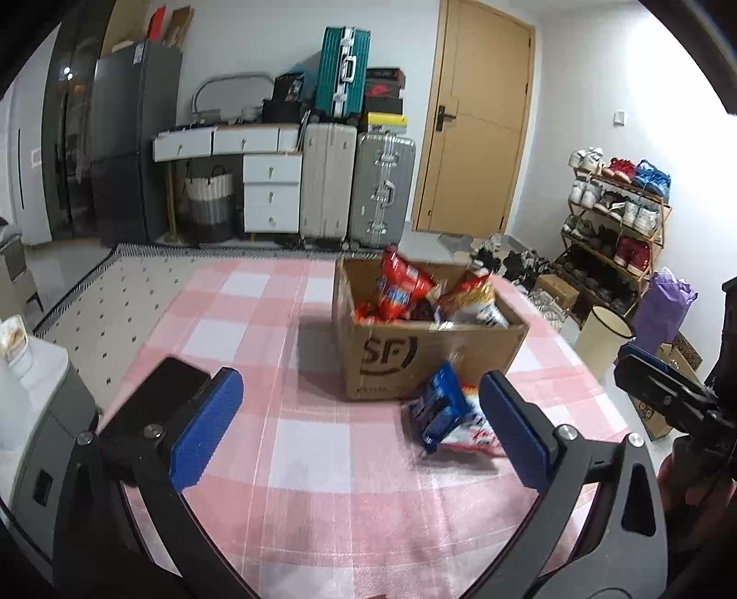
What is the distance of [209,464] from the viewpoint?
20.0 cm

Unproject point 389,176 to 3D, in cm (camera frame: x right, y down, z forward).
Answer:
(16.7, -65.9, 157.8)

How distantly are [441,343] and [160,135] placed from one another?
1.884 metres

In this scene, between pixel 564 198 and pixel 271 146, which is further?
pixel 564 198

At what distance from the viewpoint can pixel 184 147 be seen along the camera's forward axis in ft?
4.230

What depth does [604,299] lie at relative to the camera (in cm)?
111.9

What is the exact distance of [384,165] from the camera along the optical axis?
154.0 centimetres

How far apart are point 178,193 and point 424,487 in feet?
6.945

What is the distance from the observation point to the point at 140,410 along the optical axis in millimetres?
214

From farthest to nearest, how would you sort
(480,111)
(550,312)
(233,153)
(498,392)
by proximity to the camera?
1. (480,111)
2. (233,153)
3. (550,312)
4. (498,392)

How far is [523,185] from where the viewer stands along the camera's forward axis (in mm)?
2183

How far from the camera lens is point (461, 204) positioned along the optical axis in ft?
7.450

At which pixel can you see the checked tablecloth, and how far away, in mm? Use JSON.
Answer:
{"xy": [300, 461], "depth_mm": 226}

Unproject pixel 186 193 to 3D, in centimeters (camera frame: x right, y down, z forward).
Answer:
(-114.5, -62.6, 153.3)

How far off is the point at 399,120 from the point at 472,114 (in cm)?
81.5

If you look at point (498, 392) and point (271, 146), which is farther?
point (271, 146)

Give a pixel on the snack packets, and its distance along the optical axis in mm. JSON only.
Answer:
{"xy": [442, 415], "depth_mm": 236}

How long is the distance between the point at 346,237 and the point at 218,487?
1691 mm

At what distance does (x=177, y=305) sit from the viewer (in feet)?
1.300
